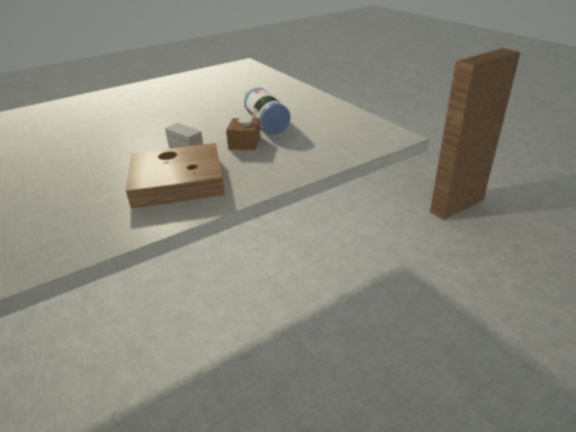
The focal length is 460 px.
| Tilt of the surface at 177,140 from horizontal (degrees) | 89 deg |
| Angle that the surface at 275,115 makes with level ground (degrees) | 90 deg |
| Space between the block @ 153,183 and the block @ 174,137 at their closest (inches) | 1.2 in |
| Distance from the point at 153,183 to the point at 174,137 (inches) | 8.1 in |
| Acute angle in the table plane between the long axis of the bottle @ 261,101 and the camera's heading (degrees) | 22 deg |
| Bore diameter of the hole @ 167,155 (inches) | 1.5 in |
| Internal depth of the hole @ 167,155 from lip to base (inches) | 0.5 in |
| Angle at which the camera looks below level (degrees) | 35 deg |
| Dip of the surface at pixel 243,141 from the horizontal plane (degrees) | 90 deg |
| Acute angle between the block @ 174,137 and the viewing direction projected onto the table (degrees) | 49 deg |
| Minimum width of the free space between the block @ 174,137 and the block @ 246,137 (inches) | 2.1 in |
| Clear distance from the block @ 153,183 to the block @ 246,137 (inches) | 1.8 in |
